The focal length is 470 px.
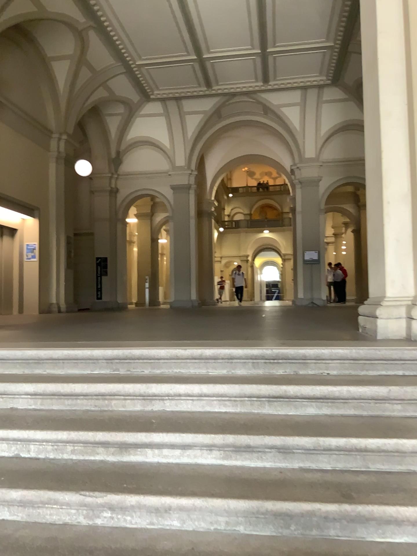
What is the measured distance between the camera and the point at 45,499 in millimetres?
1840

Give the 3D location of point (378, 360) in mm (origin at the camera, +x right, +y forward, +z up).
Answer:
(896, 2449, -466)

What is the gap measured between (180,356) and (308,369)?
74 centimetres

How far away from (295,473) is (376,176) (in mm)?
2167

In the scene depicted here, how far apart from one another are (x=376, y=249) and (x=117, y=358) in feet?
6.16

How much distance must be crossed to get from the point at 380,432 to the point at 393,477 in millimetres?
228

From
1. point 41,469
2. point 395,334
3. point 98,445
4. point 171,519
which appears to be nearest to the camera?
point 171,519

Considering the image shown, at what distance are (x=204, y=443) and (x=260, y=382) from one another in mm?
586

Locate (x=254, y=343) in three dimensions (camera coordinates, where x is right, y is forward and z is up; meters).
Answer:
(0.29, 2.90, -0.44)

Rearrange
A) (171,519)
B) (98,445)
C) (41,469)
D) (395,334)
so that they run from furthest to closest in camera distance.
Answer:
(395,334)
(98,445)
(41,469)
(171,519)

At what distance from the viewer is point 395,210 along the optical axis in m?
3.19

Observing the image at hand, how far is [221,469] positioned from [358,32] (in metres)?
3.59

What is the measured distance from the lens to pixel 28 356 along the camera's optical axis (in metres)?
2.73

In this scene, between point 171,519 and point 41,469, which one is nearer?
point 171,519

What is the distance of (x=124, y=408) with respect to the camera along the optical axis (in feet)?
7.66

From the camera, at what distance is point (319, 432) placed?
208cm

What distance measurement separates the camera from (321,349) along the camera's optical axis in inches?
102

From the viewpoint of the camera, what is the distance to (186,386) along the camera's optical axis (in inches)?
99.1

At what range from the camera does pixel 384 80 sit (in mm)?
3254

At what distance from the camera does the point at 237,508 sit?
1.74 m

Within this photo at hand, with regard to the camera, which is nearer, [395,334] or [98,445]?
[98,445]

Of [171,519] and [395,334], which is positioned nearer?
[171,519]

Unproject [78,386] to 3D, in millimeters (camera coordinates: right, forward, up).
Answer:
(-701, 2520, -621)
